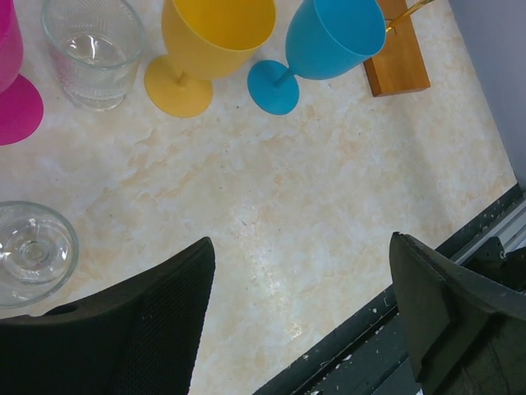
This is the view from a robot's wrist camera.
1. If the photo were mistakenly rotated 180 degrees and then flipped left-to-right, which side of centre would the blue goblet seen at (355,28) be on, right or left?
Right.
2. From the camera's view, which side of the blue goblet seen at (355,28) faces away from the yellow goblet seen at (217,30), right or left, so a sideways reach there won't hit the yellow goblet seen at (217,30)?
Right.
